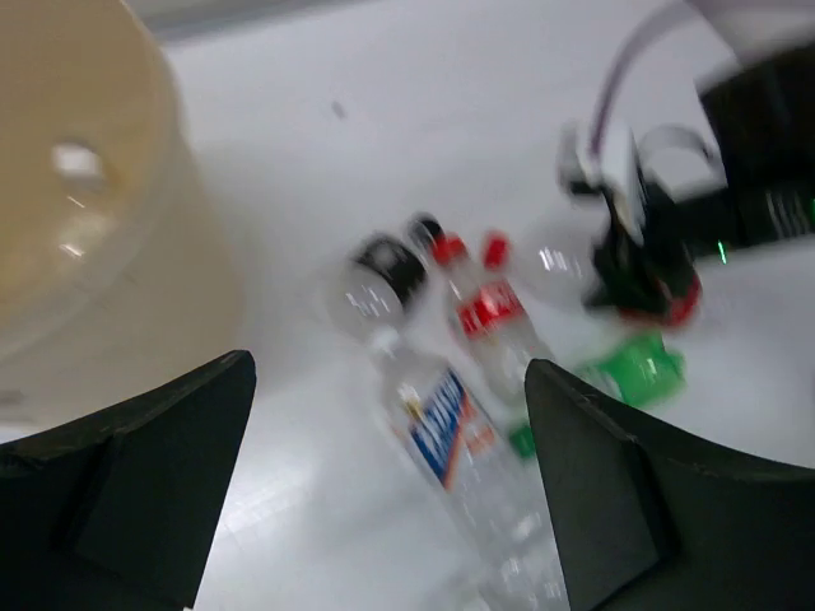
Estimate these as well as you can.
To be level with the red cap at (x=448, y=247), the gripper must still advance 26.5cm.
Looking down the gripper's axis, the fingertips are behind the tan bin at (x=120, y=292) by 6.0cm.
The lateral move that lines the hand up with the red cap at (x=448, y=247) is 4.3cm right.
